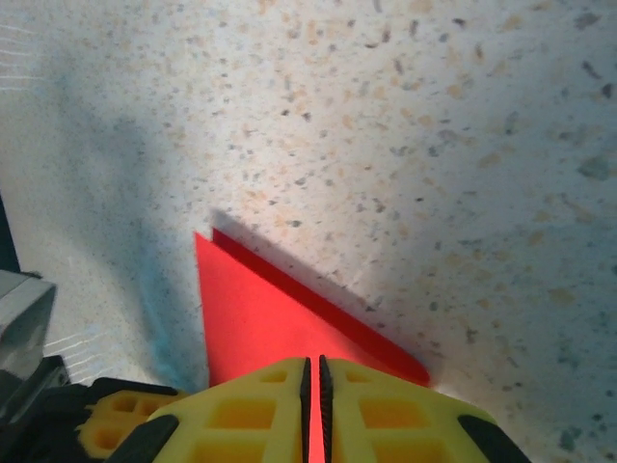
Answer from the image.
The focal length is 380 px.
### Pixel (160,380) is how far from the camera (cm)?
Approximately 23.4 centimeters.

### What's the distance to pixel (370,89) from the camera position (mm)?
Approximately 86 millimeters.

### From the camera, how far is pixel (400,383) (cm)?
Approximately 7.4 centimeters.

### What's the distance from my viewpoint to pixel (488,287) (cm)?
Approximately 7.8 centimeters.

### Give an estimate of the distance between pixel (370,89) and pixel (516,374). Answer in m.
Approximately 0.069 meters.

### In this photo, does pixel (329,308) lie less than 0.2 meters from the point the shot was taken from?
Yes.

